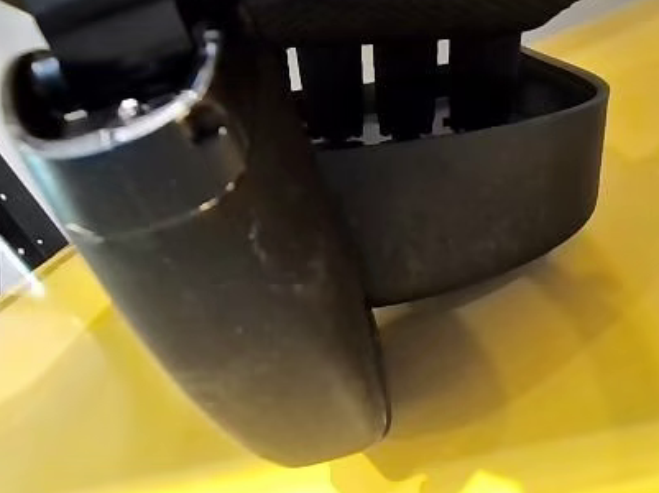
Which is closer: the spot at [658, 165], the spot at [460, 18]? Answer: The spot at [460, 18]
What's the camera depth reading for the spot at [403, 405]? Answer: About 11.4 cm
Find out if the spot at [336, 355] is farther than 9.4 cm from the camera Answer: No
closer one? the spot at [270, 329] / the spot at [576, 442] Answer: The spot at [270, 329]
what is distance of the spot at [590, 137] to the camera Answer: About 9.1 cm
